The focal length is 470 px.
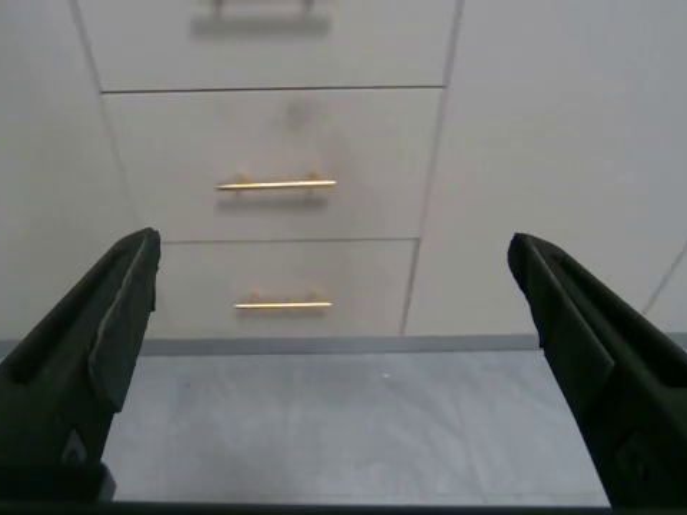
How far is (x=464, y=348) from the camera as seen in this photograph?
0.938m

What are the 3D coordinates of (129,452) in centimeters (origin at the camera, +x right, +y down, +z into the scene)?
(-34.6, 31.6, 73.3)

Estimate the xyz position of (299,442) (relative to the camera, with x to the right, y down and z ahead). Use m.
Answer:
(-0.073, 0.306, 0.775)

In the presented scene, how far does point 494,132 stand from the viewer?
599 mm

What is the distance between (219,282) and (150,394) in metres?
0.277

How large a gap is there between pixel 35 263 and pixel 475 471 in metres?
0.758

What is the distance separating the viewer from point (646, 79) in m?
0.578

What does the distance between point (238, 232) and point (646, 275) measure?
0.654 metres

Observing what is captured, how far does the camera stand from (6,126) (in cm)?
53.5

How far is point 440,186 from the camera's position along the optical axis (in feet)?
2.102

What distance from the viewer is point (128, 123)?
0.543 metres

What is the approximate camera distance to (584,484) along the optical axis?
0.777m

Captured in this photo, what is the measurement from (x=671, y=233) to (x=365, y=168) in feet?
1.595

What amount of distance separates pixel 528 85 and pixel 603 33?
86mm

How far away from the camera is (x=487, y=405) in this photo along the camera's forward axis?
2.827ft

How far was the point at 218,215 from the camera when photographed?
637 mm

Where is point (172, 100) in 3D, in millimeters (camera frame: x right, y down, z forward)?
(-198, -182, 530)

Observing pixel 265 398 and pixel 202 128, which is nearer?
pixel 202 128

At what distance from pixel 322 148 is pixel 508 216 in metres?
0.288

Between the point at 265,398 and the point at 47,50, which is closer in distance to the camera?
the point at 47,50

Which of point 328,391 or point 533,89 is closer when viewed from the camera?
point 533,89
